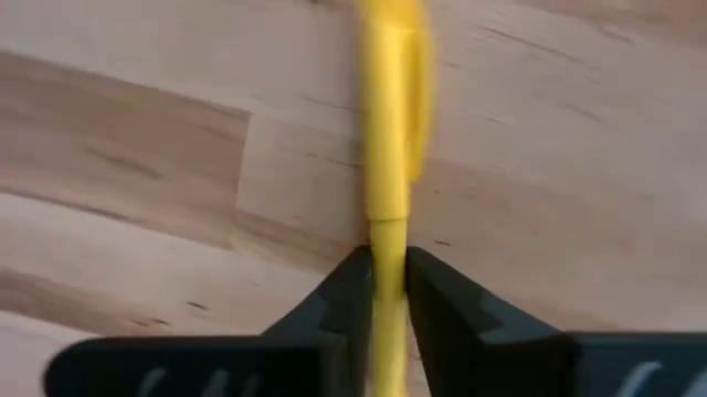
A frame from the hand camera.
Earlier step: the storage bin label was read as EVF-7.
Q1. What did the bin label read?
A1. The bin label read EVF-7.

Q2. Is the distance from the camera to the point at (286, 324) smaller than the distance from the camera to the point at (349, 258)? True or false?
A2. True

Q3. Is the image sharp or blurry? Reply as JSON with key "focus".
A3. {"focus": "blurry"}

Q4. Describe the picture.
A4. A yellow pen with a clip sits between two black gripper fingers above a light wooden surface.

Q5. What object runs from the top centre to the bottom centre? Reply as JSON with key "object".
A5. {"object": "yellow pen with a clip"}

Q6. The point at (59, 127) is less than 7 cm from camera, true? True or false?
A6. False

